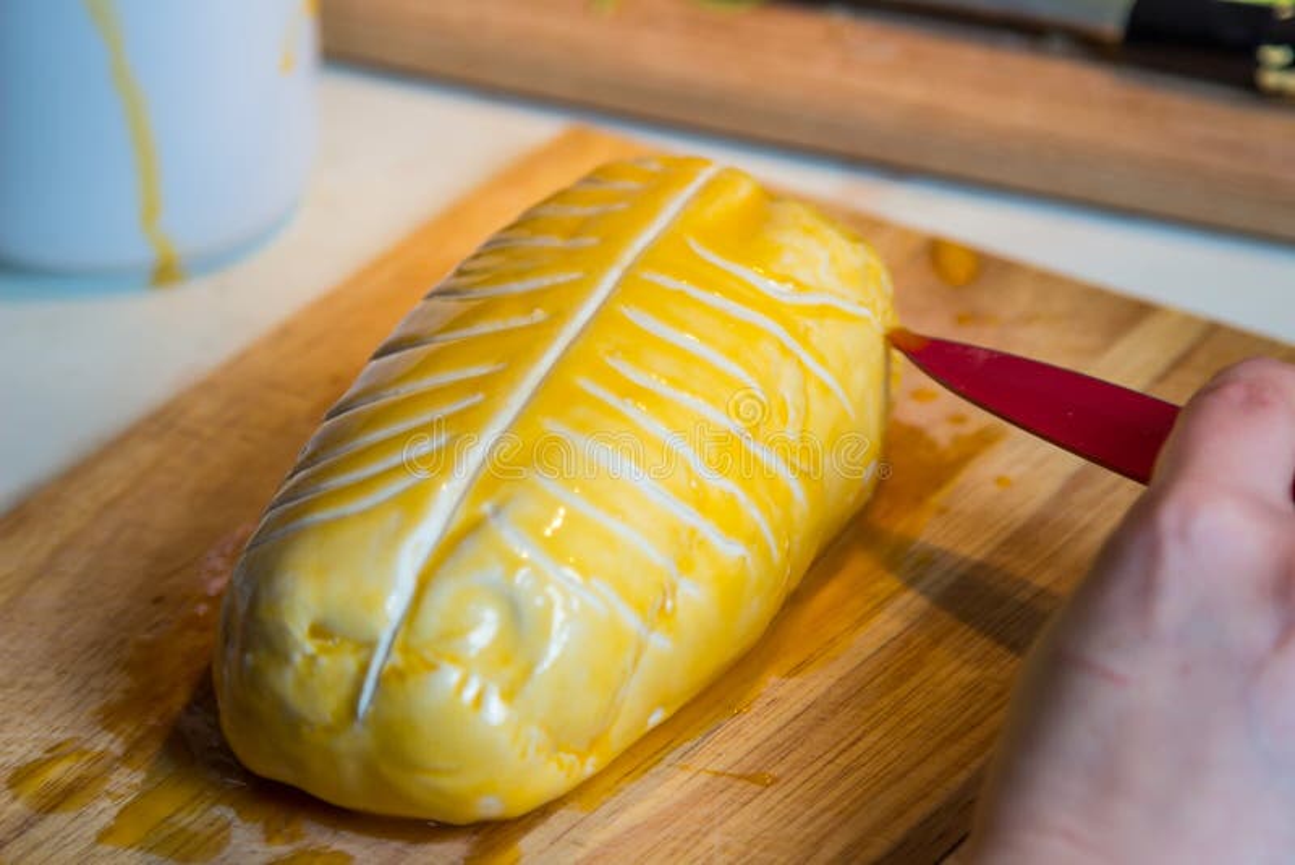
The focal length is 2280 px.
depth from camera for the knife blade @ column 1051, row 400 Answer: It's about 55.7 centimeters away.
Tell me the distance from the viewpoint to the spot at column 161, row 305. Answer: 68.0 centimeters.
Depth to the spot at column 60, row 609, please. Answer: 55.0 centimeters from the camera.
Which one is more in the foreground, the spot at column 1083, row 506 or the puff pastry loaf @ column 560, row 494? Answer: The puff pastry loaf @ column 560, row 494 is closer.
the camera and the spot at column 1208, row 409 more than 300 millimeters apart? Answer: yep
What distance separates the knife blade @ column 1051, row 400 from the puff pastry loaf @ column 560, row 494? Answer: My estimate is 13.4 centimeters.
